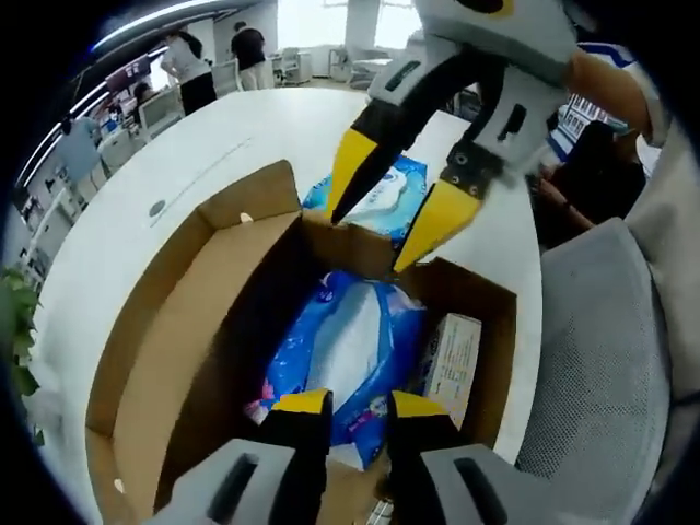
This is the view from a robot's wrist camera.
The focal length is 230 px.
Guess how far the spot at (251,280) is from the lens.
117 mm.

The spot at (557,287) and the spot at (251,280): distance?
358 mm.

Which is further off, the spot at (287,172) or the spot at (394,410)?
The spot at (287,172).

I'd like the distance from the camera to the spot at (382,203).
220 mm.

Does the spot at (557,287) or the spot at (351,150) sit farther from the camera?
The spot at (557,287).

